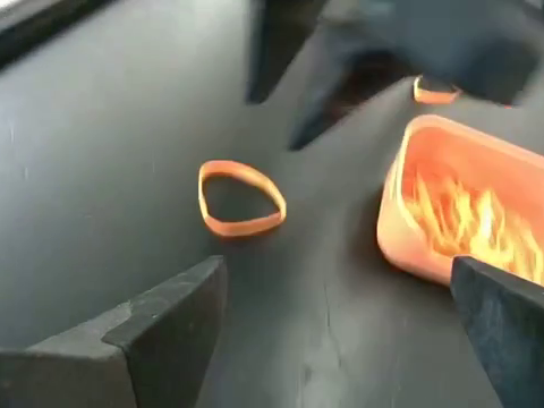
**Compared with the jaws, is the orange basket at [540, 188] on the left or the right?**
Right.

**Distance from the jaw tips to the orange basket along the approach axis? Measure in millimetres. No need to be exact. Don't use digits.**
One hundred seventy-eight millimetres.

